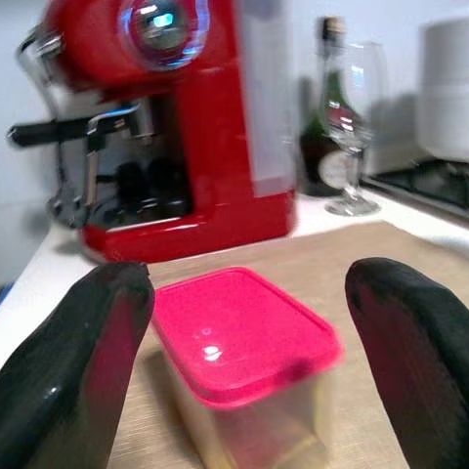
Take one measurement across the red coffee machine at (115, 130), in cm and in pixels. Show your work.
True size ≈ 30.0 cm
Edge pixels: (10, 130), (286, 130)
Apparent size = 286 - 10 = 276 px
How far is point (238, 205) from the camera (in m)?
0.42
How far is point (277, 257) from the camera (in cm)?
39.0
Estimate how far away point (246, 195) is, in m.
0.42
